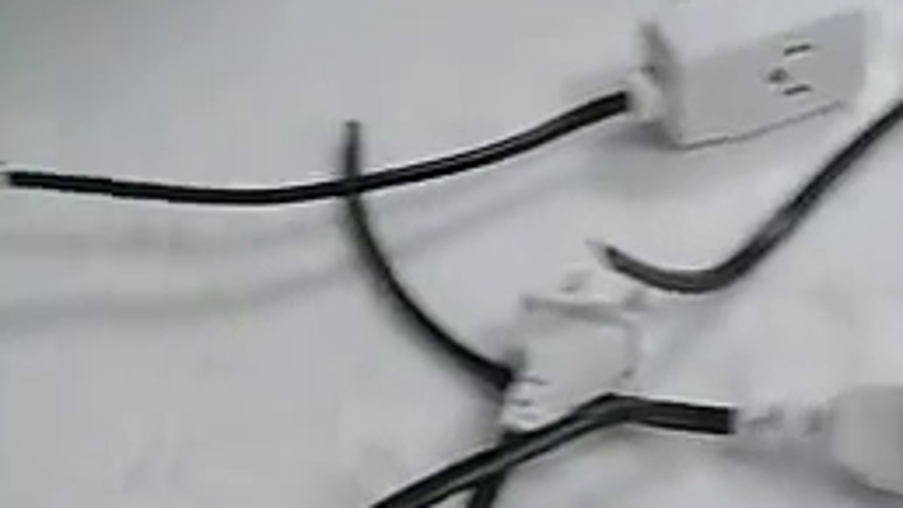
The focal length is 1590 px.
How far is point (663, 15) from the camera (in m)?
0.310
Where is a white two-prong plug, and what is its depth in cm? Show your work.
Location: (876, 436)
Edges: (883, 383), (883, 492)
Size in the image = 492 - 383 = 109 px
True size ≈ 1.8 cm
Depth = focal length · true size / size in the image = 1590 · 1.8 / 109 = 26.3 cm
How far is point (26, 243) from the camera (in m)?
0.295
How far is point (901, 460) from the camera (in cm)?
25.4
